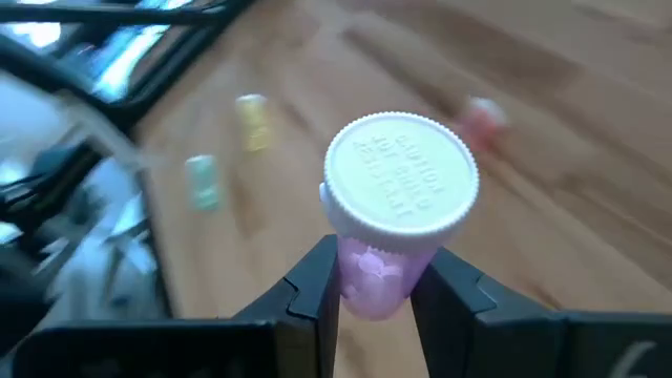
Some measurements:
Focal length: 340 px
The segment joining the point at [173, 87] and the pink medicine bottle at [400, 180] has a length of 58.0 cm.
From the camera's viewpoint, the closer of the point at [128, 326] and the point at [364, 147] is the point at [128, 326].
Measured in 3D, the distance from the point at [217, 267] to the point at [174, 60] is 37.5 cm.
